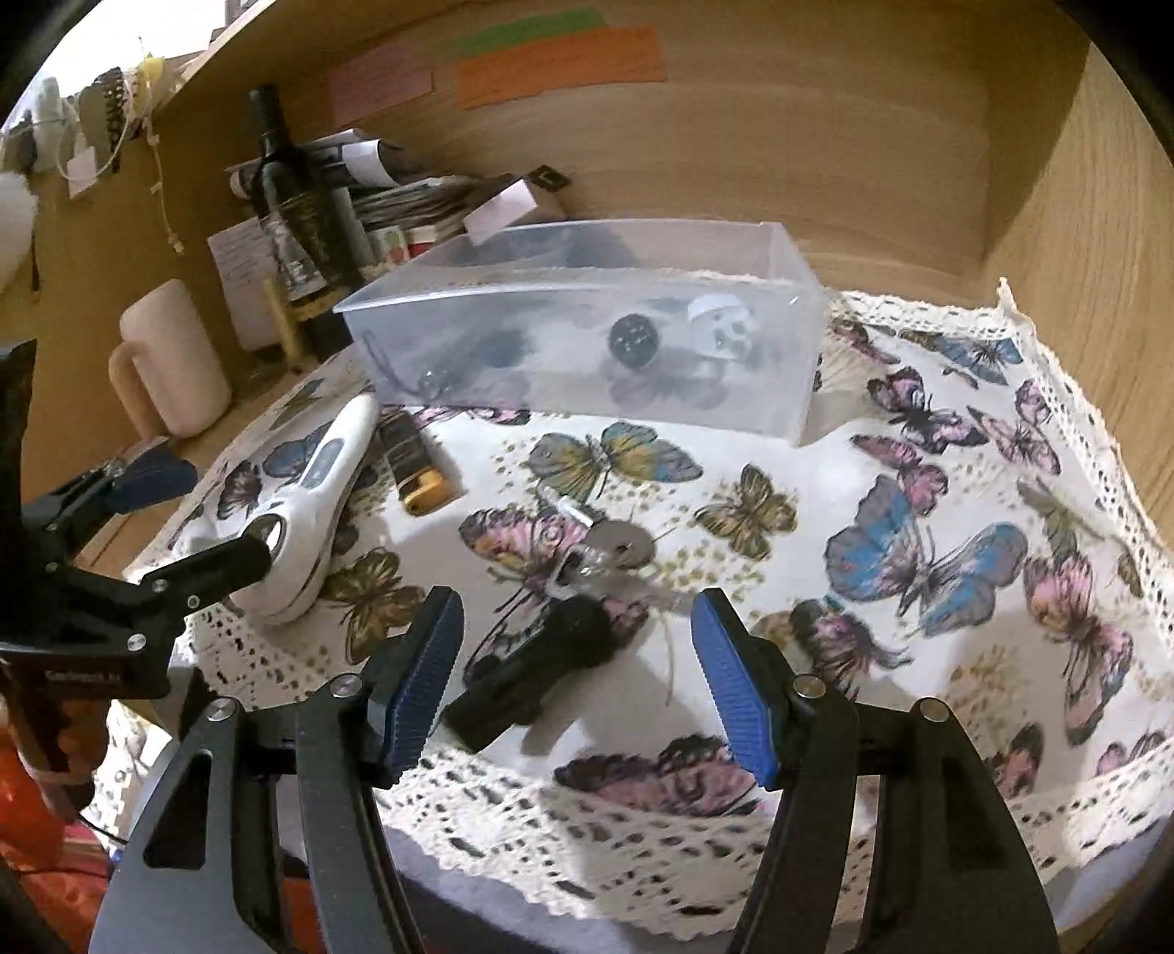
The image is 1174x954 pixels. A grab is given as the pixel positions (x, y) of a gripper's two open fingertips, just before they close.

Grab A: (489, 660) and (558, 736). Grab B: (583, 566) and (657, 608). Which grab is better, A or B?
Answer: A

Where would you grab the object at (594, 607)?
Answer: [[498, 646], [580, 721]]

